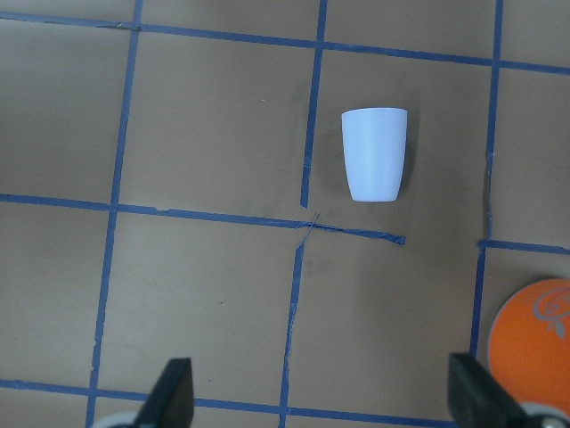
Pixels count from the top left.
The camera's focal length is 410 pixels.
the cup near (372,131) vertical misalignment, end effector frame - 120 mm up
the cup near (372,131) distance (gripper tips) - 357 mm
